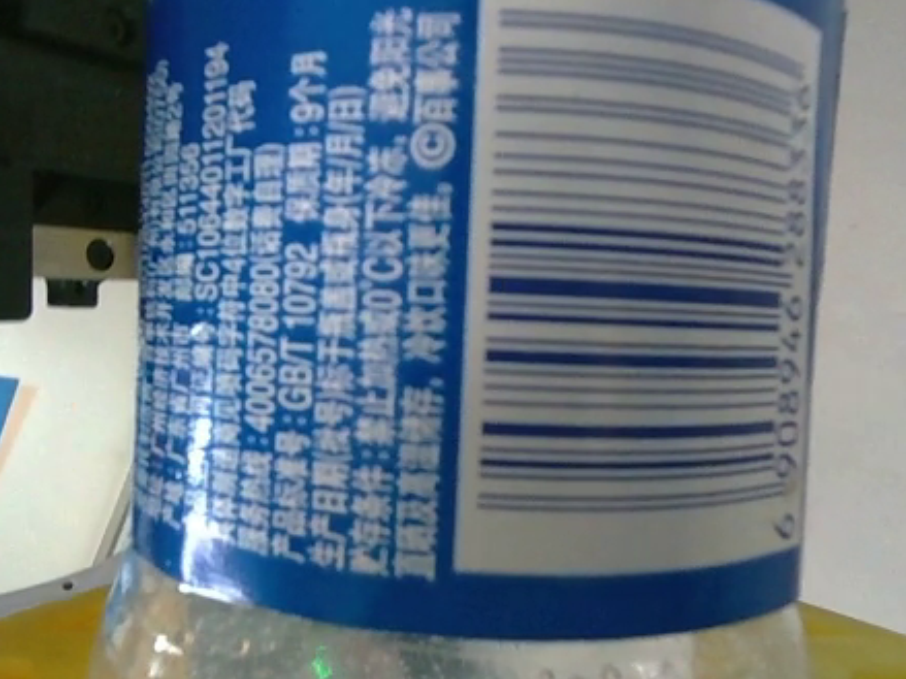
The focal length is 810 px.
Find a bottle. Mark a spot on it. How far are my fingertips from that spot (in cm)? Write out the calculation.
Where the fingertips would meet: pixel (443, 626), depth: about 9.4 cm
Bottle: pixel (492, 98), depth: about 6.2 cm
Ahead = object depth - fingertip depth = 6.2 - 9.4 = -3.2 cm
Right of the fingertips: about 0.3 cm
Down from the fingertips: about -5.2 cm
Straight-line distance = sqrt(ahead^2 + right^2 + down^2) = sqrt((-3.2)^2 + 0.3^2 + (-5.2)^2) = 6.1 cm
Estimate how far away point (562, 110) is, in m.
0.06
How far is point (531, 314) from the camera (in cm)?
6.2
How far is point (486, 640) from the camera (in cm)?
6.3
